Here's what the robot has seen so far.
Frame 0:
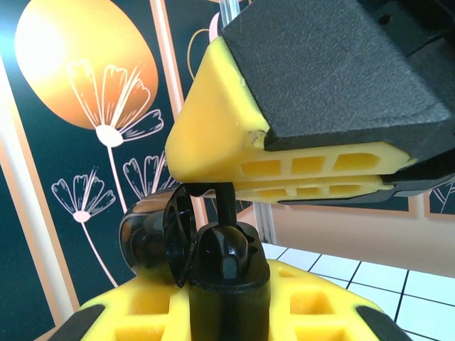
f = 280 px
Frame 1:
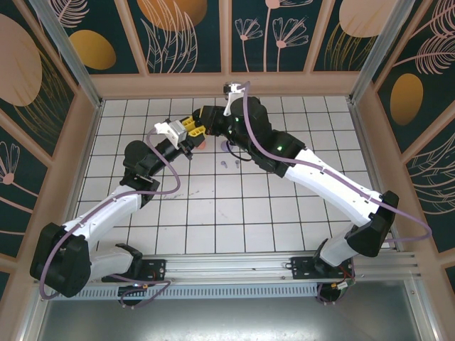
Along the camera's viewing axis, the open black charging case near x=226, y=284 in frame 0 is 6.1cm out.
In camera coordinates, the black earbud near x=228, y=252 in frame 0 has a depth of 6.5cm.
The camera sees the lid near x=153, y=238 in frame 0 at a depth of 6.5cm.
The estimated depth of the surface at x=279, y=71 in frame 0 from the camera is 6.2cm.
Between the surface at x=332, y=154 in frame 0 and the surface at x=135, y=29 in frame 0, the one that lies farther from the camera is the surface at x=135, y=29 in frame 0.
